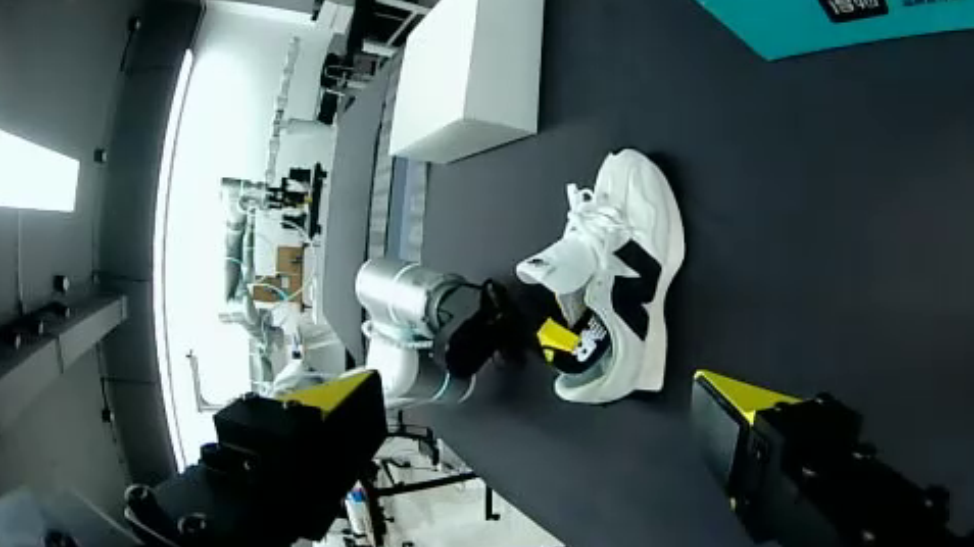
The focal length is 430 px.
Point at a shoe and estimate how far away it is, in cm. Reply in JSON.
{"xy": [611, 270], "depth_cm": 43.8}
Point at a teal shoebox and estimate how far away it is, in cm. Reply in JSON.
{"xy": [819, 11], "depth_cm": 26.9}
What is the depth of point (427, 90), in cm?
76.1
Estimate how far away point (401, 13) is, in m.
3.720
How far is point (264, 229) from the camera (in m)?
3.770
